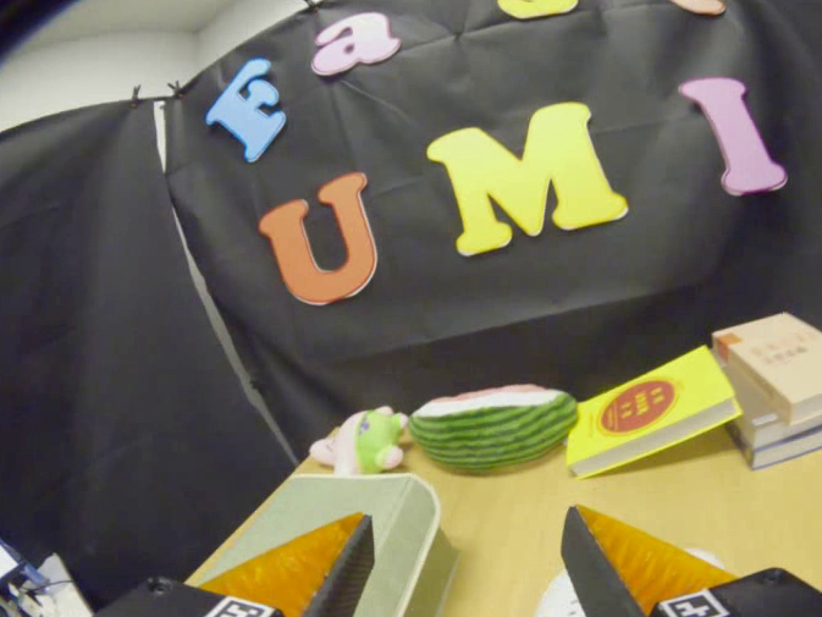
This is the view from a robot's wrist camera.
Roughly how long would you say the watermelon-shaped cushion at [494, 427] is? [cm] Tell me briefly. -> About 27.5 cm.
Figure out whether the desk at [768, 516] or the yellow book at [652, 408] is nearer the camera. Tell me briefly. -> It looks like the desk is nearer.
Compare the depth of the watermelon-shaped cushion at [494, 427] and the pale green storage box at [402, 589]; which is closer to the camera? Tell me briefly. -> The pale green storage box sits closer.
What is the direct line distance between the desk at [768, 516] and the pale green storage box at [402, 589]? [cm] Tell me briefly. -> 45.5 cm or so.
